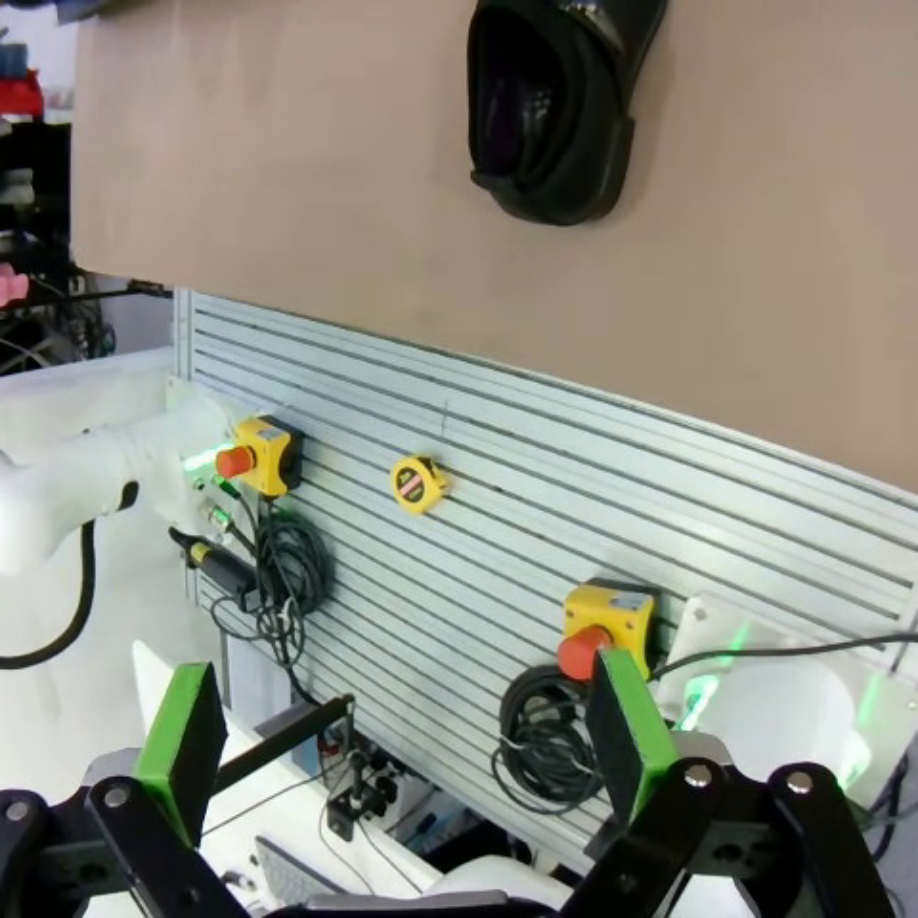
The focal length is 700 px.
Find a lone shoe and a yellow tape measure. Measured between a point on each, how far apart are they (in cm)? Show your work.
Lone shoe: pixel (557, 98), depth ~ 33.4 cm
Yellow tape measure: pixel (417, 484), depth ~ 73.7 cm
Offset in the image plane ~ 22.6 cm
Depth offset = 73.7 - 33.4 = 40.3 cm
Total distance = sqrt(offset in the image plane**2 + depth offset**2) = sqrt(22.6**2 + 40.3**2) = 46.2 cm
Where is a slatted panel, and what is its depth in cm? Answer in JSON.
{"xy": [547, 498], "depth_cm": 65.5}
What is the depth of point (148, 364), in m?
2.08
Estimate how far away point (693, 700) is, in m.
0.56
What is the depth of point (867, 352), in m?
0.32
